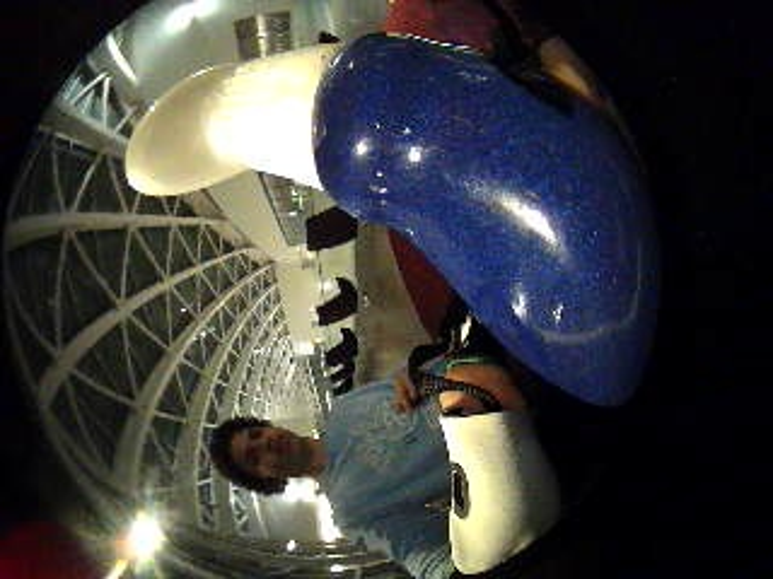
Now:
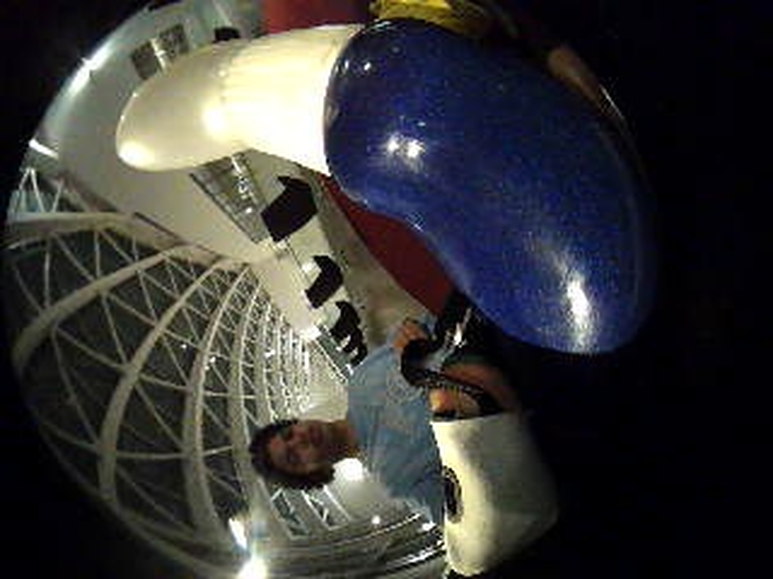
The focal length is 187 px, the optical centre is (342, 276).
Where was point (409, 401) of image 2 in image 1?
[393, 442]
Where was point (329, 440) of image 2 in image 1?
[295, 454]
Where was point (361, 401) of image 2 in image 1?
[338, 427]
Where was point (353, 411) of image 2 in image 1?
[329, 433]
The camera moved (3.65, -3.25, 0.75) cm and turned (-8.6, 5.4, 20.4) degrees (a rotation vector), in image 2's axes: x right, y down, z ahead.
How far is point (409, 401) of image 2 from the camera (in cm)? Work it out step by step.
Same point in image 1: (393, 442)
Lens distortion: too large to triangulate
Estimated depth ≈ 37.4 cm
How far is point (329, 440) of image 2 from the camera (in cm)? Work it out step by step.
Same point in image 1: (295, 454)
Lens distortion: too large to triangulate
Estimated depth ≈ 37.6 cm
